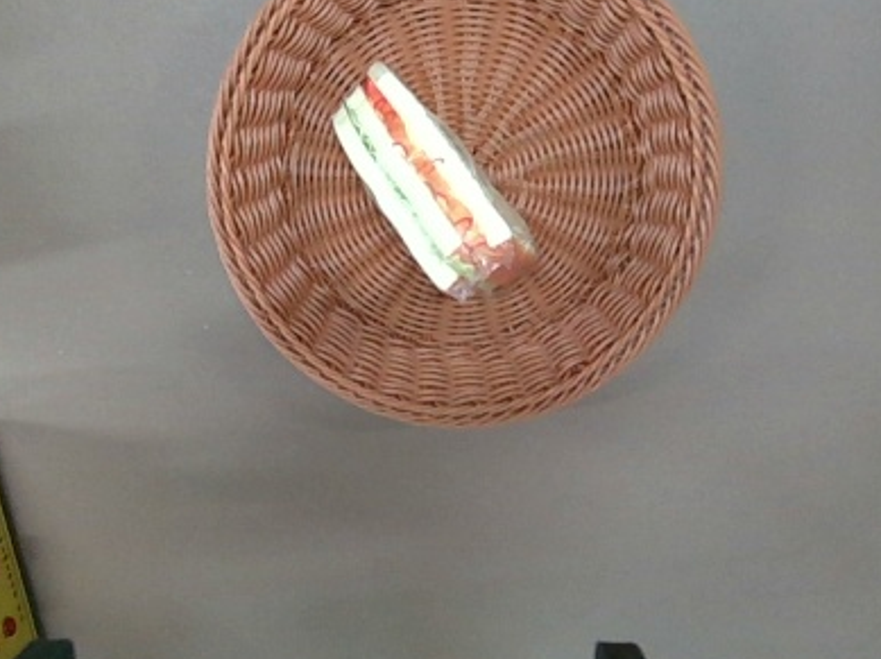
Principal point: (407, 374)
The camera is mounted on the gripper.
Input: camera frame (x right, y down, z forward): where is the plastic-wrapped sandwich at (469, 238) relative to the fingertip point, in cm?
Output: [4.4, -12.0, 27.7]
